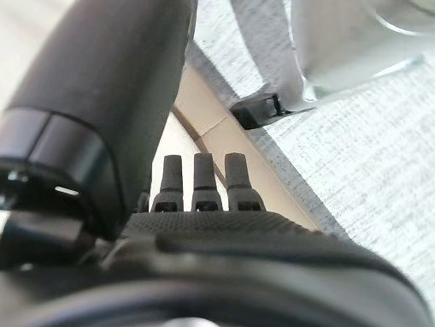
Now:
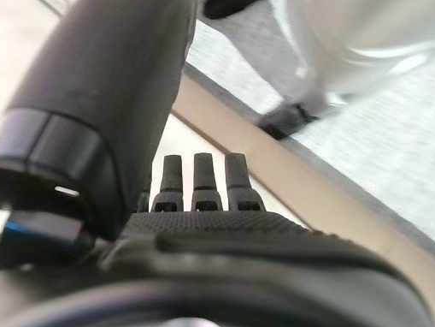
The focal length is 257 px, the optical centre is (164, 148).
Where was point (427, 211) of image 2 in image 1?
[362, 220]
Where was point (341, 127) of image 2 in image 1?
[309, 125]
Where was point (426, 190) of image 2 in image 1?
[366, 201]
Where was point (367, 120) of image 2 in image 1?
[335, 124]
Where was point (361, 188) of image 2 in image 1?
[310, 187]
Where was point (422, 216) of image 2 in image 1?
[356, 223]
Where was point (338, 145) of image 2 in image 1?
[301, 143]
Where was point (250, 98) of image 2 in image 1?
[233, 78]
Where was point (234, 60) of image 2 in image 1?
[227, 32]
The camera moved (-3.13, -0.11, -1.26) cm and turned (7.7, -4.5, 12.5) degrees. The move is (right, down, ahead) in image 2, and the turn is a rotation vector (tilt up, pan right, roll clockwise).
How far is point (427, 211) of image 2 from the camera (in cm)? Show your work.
In image 1: (362, 220)
Lens distortion: small
With the camera's turn undone = (362, 220) rotated by (-7.7, 4.5, -12.5) degrees = (421, 212)
Shift in x = 421 - 427 = -6 px, too small to triangulate
Depth ≈ 51.9 cm
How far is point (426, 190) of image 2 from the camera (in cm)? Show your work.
In image 1: (366, 201)
Lens distortion: small
With the camera's turn undone = (366, 201) rotated by (-7.7, 4.5, -12.5) degrees = (419, 190)
Shift in x = 419 - 426 = -7 px, too small to triangulate
Depth ≈ 51.7 cm
